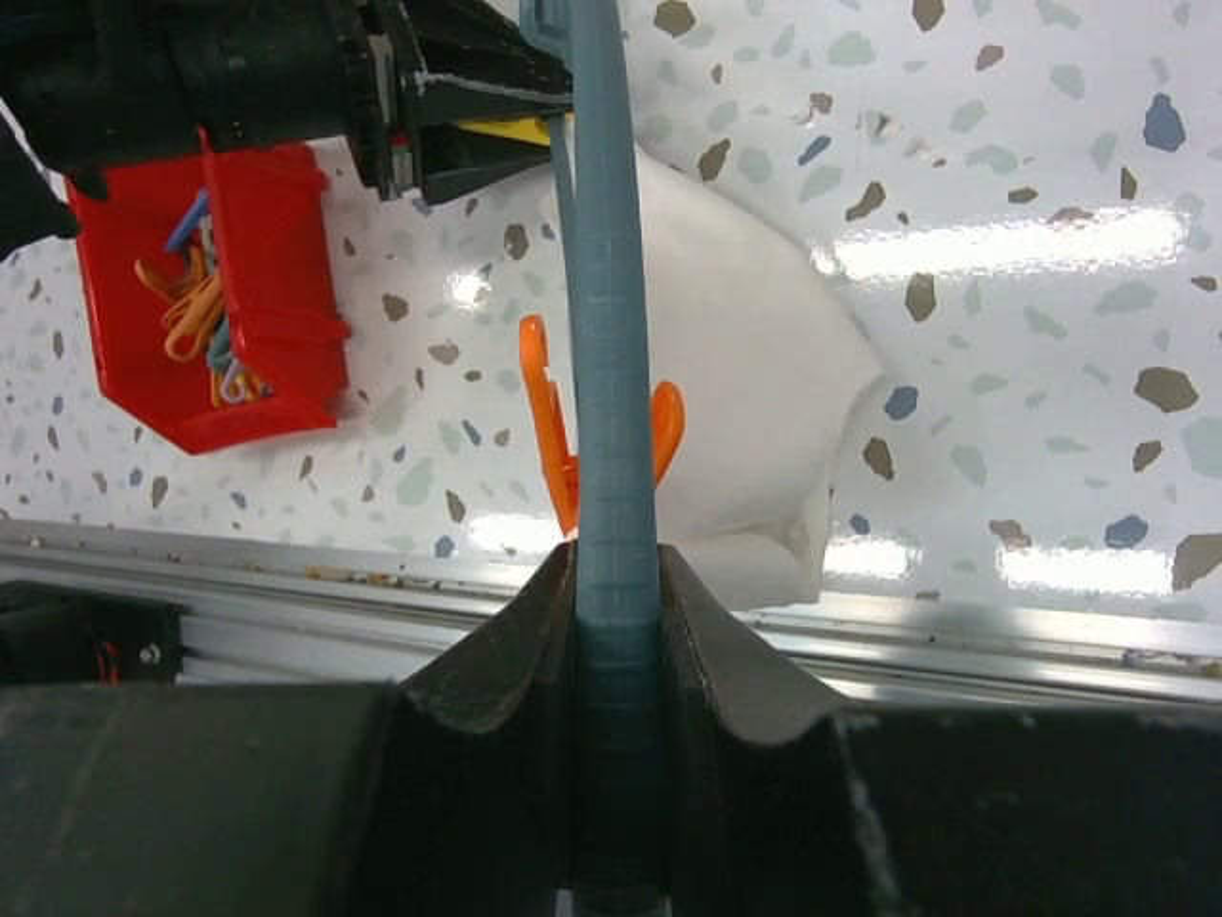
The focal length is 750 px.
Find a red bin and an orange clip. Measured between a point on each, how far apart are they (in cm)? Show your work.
Red bin: pixel (264, 191), depth ≈ 39.9 cm
Orange clip: pixel (669, 415), depth ≈ 14.5 cm
Offset across the image ≈ 24.5 cm
Depth offset = 39.9 - 14.5 = 25.4 cm
Total distance = √(offset across the image² + depth offset²) = √(24.5² + 25.4²) = 35.3 cm
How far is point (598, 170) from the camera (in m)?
0.113
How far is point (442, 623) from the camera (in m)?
0.434
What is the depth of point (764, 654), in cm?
8.9
